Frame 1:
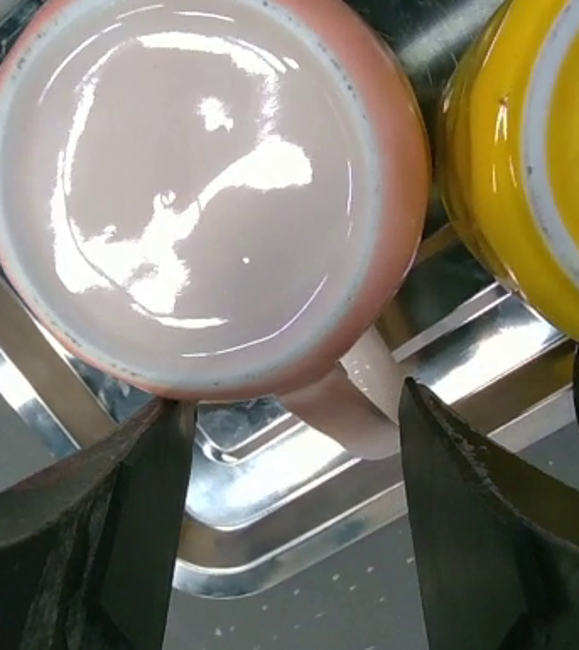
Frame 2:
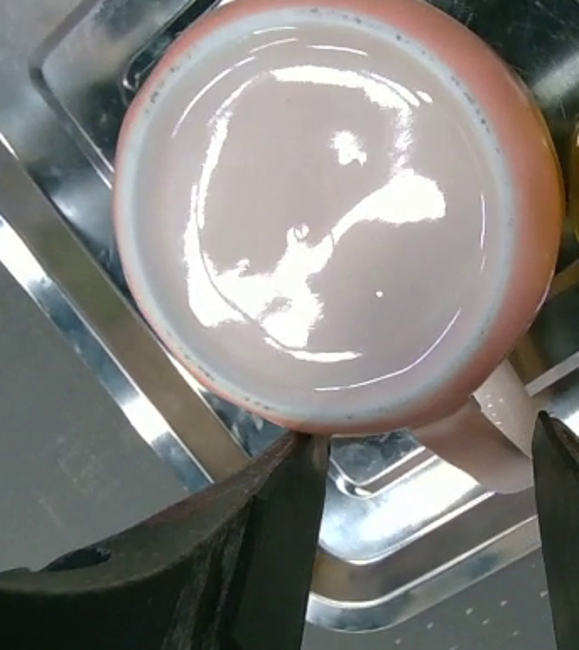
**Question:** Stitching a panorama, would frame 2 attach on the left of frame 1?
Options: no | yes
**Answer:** yes

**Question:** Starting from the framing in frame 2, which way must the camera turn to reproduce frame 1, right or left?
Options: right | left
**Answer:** right

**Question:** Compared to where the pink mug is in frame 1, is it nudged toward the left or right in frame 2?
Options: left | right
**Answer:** right

